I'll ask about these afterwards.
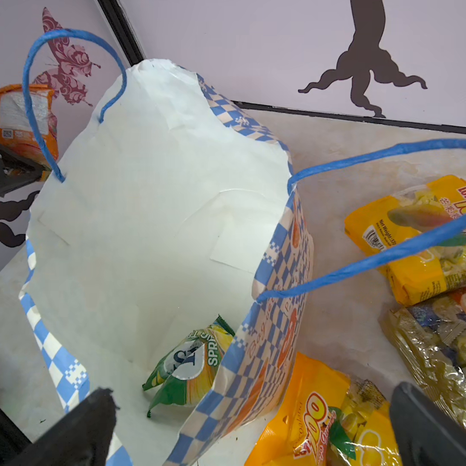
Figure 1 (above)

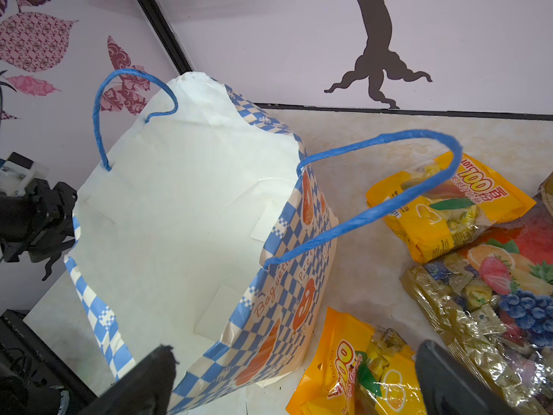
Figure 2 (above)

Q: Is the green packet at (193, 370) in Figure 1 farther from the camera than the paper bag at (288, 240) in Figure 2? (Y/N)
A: Y
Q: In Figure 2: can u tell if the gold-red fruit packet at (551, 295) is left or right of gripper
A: Right
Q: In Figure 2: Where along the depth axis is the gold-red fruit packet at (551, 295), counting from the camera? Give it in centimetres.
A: About 27.4 centimetres
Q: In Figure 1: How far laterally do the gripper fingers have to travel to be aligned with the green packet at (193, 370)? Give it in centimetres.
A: Left by 5.5 centimetres
